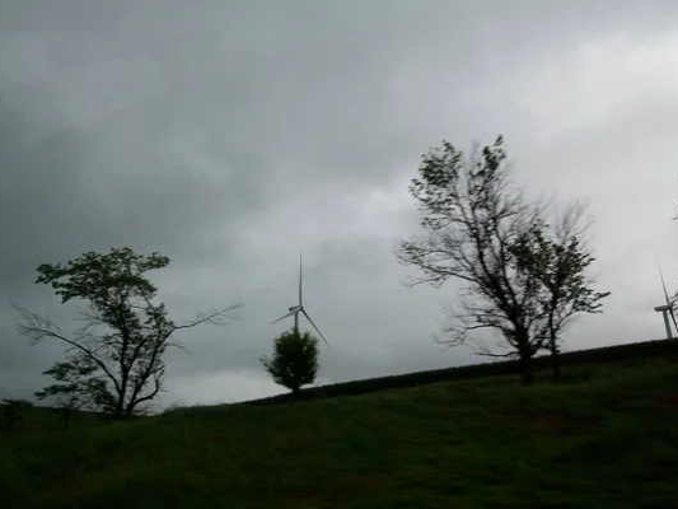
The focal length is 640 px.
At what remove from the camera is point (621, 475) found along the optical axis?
746 cm

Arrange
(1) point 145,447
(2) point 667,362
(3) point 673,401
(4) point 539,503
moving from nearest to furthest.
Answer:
(4) point 539,503 → (3) point 673,401 → (1) point 145,447 → (2) point 667,362

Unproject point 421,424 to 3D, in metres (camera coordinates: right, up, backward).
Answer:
(1.58, -3.25, -12.26)

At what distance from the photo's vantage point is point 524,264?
25385 millimetres

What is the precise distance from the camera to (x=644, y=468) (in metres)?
7.51

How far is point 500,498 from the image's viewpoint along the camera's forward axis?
7112mm

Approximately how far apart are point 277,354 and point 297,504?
1021 inches

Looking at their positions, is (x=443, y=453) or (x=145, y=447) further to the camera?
(x=145, y=447)

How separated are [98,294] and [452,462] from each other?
73.1 feet

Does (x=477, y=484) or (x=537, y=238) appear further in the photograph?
(x=537, y=238)

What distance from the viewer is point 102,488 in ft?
29.4

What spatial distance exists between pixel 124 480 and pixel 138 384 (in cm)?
1939

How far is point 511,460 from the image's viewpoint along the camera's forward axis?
882 centimetres

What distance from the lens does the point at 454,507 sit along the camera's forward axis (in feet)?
23.0

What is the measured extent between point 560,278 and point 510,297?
12.8 ft

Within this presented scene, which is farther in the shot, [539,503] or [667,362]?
[667,362]

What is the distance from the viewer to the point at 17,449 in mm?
12069

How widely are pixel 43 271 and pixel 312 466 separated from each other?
21.9m

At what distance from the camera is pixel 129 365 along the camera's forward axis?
90.7ft

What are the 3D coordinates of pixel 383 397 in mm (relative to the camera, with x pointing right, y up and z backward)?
(1063, -3415, -15292)

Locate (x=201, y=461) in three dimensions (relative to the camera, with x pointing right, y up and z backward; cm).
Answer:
(-232, -349, -1085)

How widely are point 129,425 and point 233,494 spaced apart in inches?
225

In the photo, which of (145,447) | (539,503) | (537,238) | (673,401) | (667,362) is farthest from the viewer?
(667,362)
